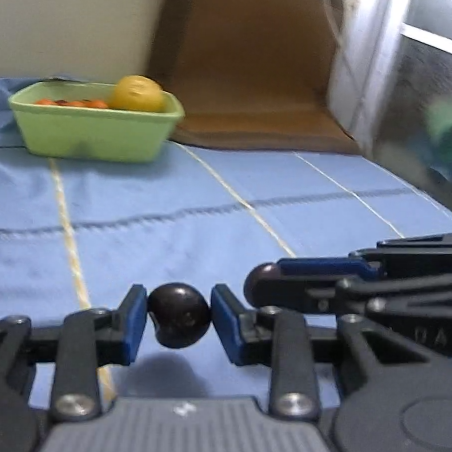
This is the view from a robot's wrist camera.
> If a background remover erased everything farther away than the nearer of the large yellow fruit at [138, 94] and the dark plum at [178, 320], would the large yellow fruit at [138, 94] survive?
No
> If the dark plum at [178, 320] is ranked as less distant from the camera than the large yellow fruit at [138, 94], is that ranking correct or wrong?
Correct
